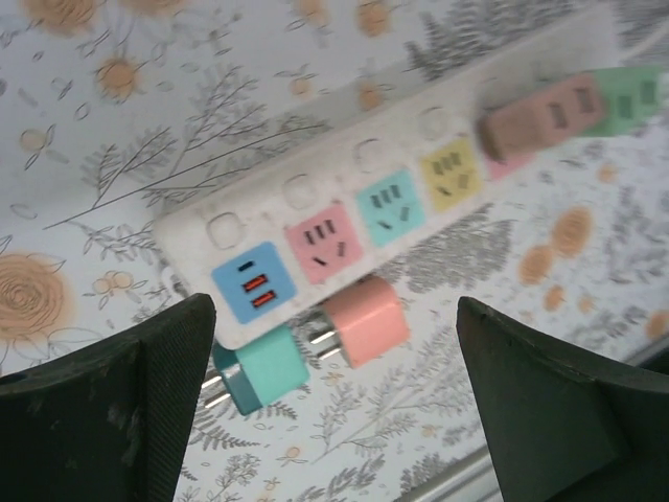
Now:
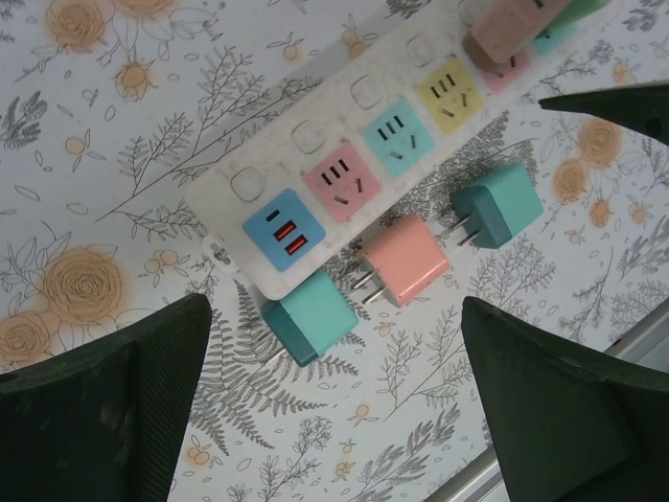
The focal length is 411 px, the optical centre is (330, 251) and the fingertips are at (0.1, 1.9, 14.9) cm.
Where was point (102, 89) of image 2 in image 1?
[78, 82]
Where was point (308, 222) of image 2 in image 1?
[281, 278]
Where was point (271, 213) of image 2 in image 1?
[244, 264]
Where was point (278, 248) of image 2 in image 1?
[244, 300]
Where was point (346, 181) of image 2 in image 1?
[329, 243]
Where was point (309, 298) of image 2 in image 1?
[265, 351]
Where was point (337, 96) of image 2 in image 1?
[339, 154]
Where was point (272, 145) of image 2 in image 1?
[260, 194]
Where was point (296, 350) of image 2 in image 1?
[240, 399]
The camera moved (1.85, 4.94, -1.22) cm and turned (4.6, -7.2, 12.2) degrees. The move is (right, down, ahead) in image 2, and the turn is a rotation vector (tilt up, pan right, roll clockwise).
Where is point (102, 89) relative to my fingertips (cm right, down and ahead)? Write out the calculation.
Match in image 1: (78, 82)
Lens distortion: small
With the camera's turn undone = (78, 82) rotated by (-4.6, 7.2, -12.2) degrees = (126, 175)
Parallax in y = 175 − 89 = 86 px
Pixels from centre = 175 − 251 = -76 px
Depth = (focal length × move down − pixels from centre × move ahead) / parallax = (411 × 4.94 − (-76) × (-1.22)) / 86 = (2030.34 − 92.72) / 86 = 1937.62 / 86 = 22.5 cm
Right of the camera ≈ -12.6 cm
Down from the camera ≈ -9.1 cm
From the fingertips = (right, down, depth) − fingertips = (-12.6, -9.1, 22.5) − (0.1, 1.9, 14.9) = (-12.7, -11.0, 7.6) cm
Would closing now pinch that exact spot? no
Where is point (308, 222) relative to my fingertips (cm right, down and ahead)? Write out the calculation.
Match in image 1: (281, 278)
Lens distortion: small
With the camera's turn undone = (281, 278) rotated by (-4.6, 7.2, -12.2) degrees = (343, 315)
Parallax in y = 315 − 222 = 93 px
Pixels from centre = 315 − 251 = 64 px
Depth = (focal length × move down − pixels from centre × move ahead) / parallax = (411 × 4.94 − 64 × (-1.22)) / 93 = (2030.34 − (-78.08)) / 93 = 2108.42 / 93 = 22.7 cm
Right of the camera = (x − centre x) × depth / focal length = (308 − 330) × 22.7 / 411 = -1.2 cm
Down from the camera = (y − centre y) × depth / focal length = (222 − 251) × 22.7 / 411 = -1.6 cm
From the fingertips = (right, down, depth) − fingertips = (-1.2, -1.6, 22.7) − (0.1, 1.9, 14.9) = (-1.3, -3.5, 7.8) cm
Would closing now pinch that exact spot? no
